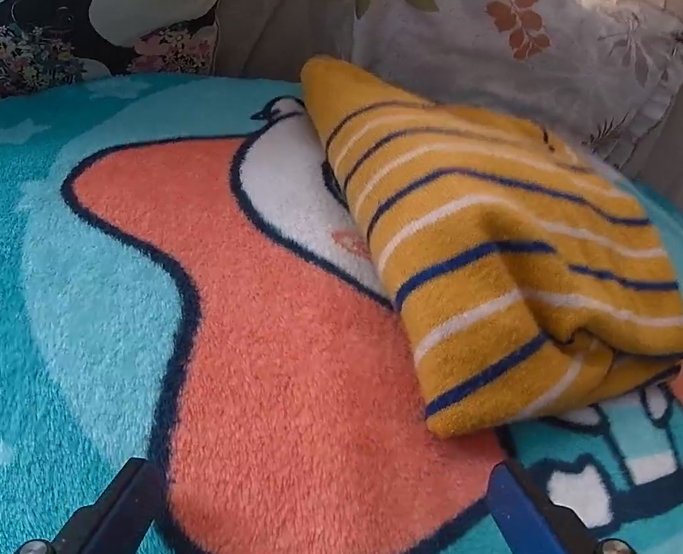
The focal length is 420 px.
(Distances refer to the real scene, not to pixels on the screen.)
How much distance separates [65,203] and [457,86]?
387 millimetres

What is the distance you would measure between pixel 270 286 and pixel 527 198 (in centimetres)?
12.3

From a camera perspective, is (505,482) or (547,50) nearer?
(505,482)

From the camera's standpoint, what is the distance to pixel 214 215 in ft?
0.67

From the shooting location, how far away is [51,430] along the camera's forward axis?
0.352 feet

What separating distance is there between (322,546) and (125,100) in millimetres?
350

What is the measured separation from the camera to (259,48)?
0.40 m

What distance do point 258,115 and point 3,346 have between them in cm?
24.5

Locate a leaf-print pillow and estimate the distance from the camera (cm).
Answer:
(517, 33), 34.8 cm

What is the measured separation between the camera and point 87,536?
0.06 m

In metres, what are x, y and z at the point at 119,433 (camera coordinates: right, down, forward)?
(-0.073, 0.049, 0.114)

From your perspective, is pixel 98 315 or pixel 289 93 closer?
pixel 98 315

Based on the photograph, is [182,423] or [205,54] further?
[205,54]

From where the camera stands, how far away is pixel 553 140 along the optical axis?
30.1cm

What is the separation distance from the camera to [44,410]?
0.11 m

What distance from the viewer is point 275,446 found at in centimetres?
12.5

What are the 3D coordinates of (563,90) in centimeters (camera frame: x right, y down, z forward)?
(25.8, -22.9, 40.3)

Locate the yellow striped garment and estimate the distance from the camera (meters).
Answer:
(503, 242), 0.155 meters

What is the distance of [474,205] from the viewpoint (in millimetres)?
157
